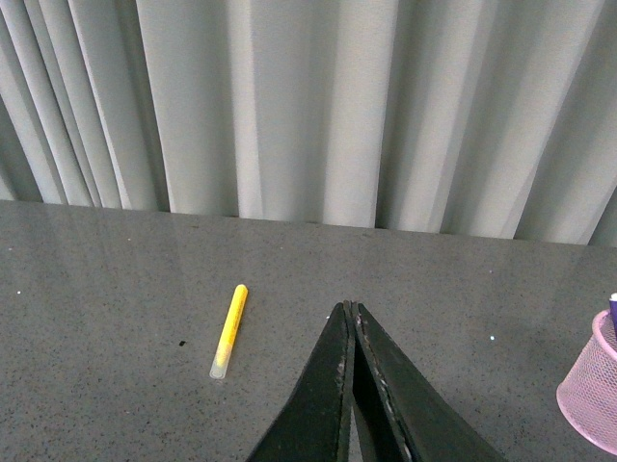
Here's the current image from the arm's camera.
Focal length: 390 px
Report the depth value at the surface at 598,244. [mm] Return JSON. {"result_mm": 655}
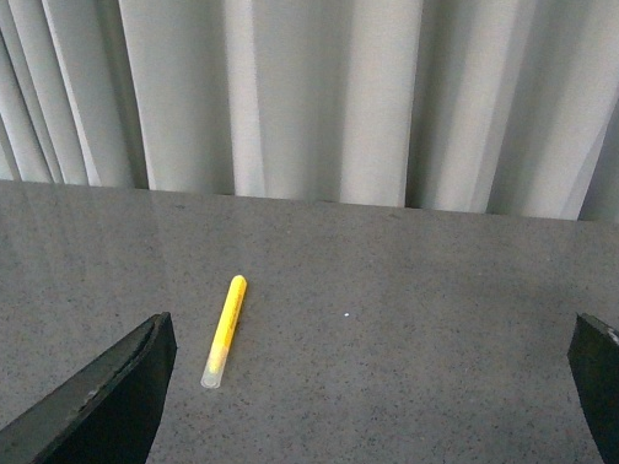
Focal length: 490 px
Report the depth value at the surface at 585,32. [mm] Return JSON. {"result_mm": 541}
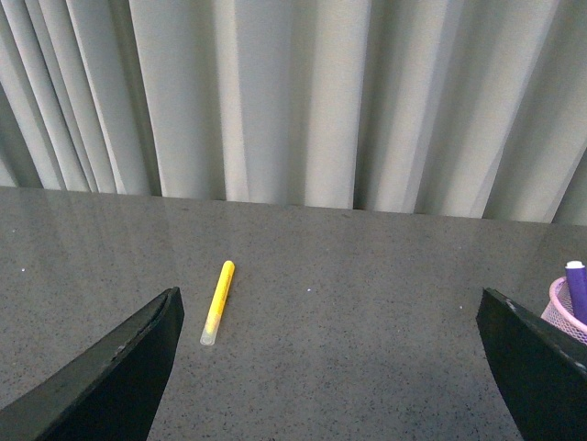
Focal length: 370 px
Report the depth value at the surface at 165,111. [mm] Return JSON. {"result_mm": 594}
